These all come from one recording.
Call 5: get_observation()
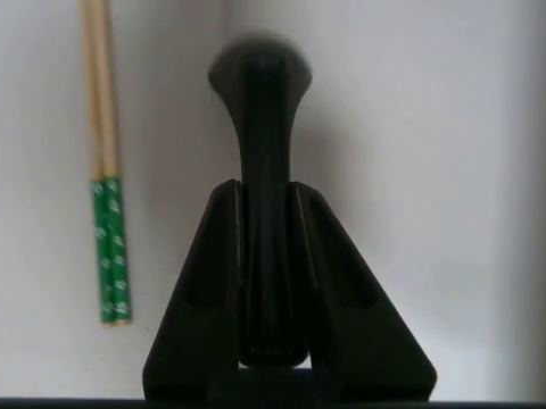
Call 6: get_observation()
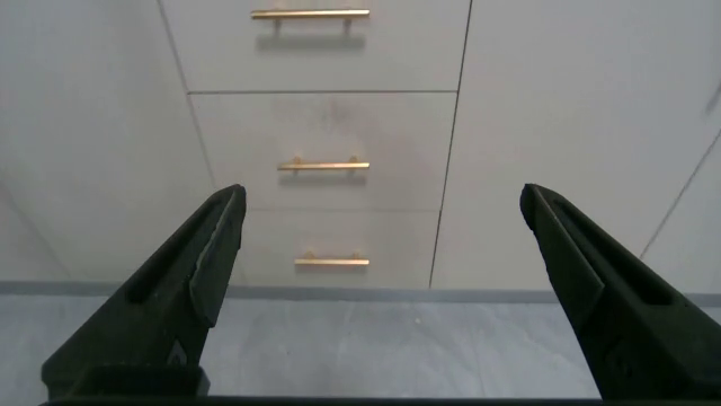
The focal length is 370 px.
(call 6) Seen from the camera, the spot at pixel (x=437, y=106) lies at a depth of 56 cm.
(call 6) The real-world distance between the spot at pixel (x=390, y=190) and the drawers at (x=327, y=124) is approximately 17 cm.
